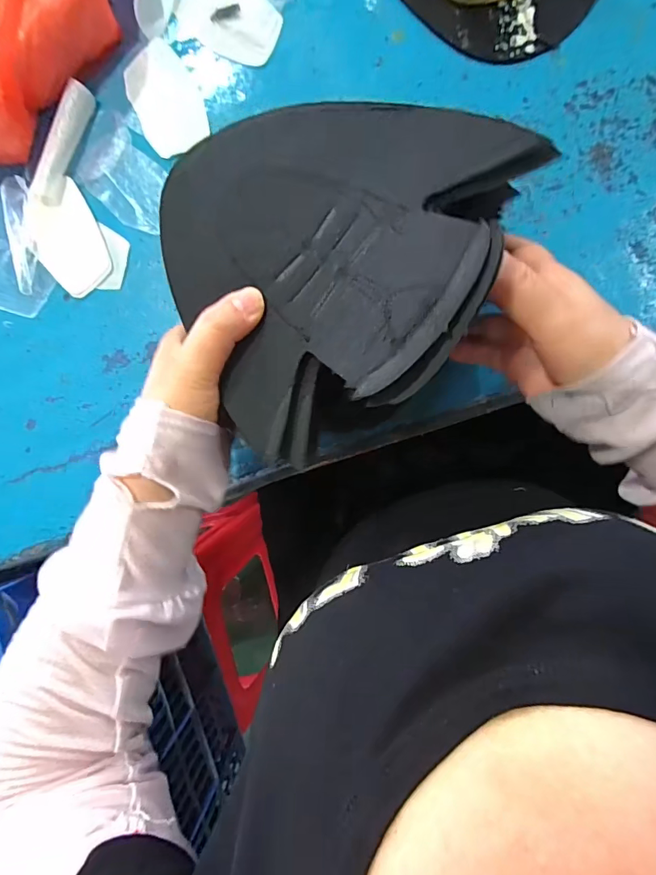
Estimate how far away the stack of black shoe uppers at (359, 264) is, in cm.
22.4
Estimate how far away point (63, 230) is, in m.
0.365
